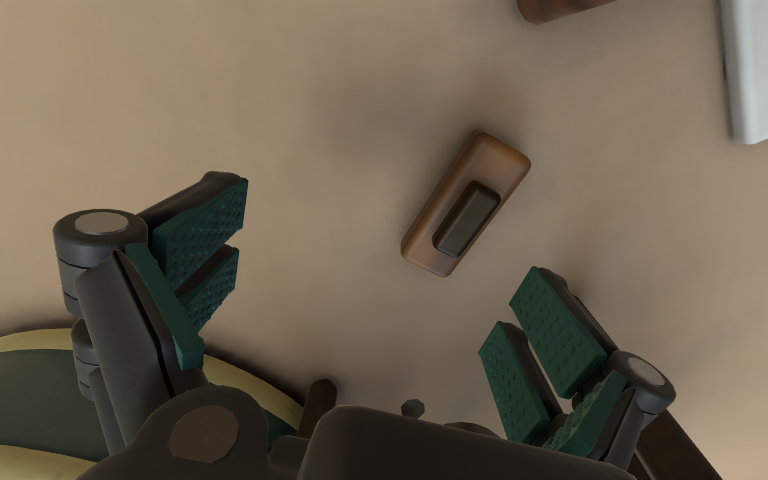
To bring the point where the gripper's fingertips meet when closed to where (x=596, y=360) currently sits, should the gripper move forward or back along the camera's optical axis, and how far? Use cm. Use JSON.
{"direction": "back", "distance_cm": 4.4}

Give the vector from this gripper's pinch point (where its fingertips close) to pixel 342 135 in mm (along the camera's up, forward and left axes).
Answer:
(98, 125, 31)

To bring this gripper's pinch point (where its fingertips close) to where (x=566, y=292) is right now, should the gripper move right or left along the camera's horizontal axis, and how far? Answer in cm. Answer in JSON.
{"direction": "right", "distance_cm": 6.7}

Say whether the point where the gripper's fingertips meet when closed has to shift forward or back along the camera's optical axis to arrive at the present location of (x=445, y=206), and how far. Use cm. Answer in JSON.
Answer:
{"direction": "forward", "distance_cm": 11.7}

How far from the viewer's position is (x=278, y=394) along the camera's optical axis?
37.2cm

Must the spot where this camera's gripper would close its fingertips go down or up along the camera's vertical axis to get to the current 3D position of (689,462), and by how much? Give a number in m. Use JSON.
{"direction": "down", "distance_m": 0.107}

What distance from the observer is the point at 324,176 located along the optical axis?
0.276 metres

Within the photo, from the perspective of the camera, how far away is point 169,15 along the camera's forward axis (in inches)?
8.94

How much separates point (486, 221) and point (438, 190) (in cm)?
4.4

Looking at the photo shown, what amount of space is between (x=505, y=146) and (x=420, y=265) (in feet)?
0.374

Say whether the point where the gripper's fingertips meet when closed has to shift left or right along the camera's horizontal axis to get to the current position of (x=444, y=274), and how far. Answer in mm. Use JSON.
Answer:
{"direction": "right", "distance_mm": 54}

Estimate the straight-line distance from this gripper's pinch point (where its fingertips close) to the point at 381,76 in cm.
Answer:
17.0

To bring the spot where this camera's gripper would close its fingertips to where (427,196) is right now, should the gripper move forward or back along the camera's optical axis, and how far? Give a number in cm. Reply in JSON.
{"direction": "forward", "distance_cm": 14.5}

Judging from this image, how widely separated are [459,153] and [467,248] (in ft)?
0.251

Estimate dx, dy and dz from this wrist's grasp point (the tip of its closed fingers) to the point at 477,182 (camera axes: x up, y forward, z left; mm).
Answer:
(56, 96, -68)

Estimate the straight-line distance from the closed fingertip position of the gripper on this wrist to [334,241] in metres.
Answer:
0.175

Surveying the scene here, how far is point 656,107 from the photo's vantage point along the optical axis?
0.794ft

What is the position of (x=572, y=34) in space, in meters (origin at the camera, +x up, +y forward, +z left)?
(0.140, 0.223, -0.129)

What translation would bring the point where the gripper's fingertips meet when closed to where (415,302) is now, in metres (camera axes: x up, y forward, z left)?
(-0.049, 0.198, -0.034)

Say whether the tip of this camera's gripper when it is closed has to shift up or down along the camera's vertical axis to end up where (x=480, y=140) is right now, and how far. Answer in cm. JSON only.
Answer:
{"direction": "up", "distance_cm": 8.5}
